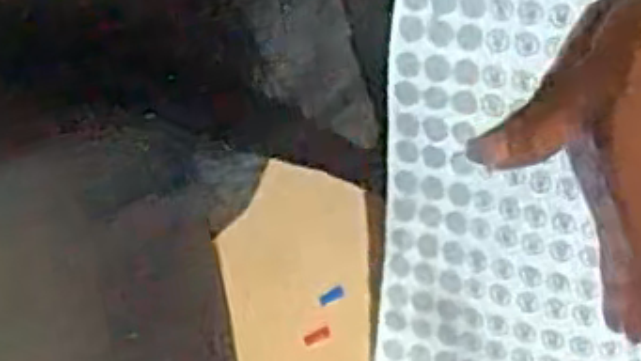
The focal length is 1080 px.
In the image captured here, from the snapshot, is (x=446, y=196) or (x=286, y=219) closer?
(x=446, y=196)

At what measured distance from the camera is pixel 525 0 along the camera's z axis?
41.3 centimetres

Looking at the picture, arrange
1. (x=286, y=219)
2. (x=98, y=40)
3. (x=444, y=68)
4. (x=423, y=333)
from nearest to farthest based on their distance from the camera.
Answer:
(x=98, y=40) < (x=444, y=68) < (x=423, y=333) < (x=286, y=219)

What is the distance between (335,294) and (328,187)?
0.054 metres

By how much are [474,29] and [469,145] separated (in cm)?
5.0

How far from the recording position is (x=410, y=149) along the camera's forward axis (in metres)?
0.461

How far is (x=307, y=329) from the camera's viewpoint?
53.2 centimetres

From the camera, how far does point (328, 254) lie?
540 millimetres

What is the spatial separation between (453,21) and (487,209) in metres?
0.081

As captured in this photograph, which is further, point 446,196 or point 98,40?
point 446,196

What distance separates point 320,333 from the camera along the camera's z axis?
53.1 centimetres

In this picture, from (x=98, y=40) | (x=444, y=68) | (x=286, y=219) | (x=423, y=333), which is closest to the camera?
(x=98, y=40)

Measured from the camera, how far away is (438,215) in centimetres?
46.7

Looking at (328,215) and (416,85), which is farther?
(328,215)

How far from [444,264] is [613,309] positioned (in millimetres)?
74

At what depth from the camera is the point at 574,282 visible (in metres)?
0.443

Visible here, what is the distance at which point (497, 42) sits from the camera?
423 millimetres

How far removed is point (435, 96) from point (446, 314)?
101 millimetres

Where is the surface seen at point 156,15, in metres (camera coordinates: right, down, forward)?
(-0.060, -0.061, 0.398)

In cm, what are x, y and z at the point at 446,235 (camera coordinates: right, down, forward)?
(5.5, 2.4, 46.8)

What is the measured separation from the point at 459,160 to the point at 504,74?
0.045m

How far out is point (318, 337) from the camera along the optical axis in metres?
0.530

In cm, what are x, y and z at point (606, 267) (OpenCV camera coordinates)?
(11.7, 3.5, 43.9)
